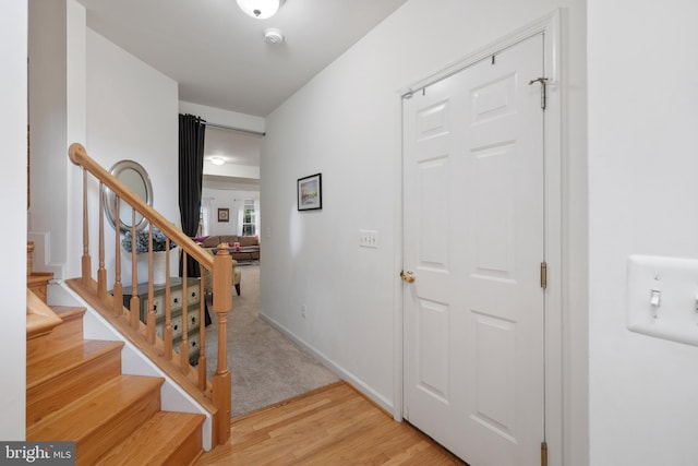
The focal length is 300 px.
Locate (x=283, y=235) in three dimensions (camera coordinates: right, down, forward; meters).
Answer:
(-0.73, 0.02, 3.35)

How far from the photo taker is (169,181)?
9.62 feet

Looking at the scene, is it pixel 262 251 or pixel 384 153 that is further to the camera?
pixel 262 251

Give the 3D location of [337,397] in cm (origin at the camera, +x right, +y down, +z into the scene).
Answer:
(-8, 116, 214)

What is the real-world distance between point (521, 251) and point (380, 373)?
4.17ft

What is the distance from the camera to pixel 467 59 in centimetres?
148

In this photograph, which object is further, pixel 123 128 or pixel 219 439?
pixel 123 128

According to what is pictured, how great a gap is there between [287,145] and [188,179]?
117cm

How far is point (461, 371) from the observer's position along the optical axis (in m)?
1.54

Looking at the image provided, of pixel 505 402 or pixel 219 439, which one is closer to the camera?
pixel 505 402

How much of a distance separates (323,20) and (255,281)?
222 inches

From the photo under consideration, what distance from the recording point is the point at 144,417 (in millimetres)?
1565

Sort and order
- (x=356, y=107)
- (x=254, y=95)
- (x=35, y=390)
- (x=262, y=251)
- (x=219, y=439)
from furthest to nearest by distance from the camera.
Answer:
(x=262, y=251), (x=254, y=95), (x=356, y=107), (x=219, y=439), (x=35, y=390)

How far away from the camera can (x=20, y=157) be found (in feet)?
1.90

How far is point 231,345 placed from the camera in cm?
299

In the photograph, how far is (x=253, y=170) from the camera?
7.47m

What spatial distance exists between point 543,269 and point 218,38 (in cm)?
255

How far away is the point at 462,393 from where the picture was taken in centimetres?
154

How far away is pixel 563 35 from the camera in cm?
115

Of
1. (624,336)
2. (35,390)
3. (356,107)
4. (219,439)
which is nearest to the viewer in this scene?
(624,336)

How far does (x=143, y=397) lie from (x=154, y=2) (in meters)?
2.30

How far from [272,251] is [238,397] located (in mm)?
1743

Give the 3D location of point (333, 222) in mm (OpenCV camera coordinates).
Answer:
(-132, -91, 2537)
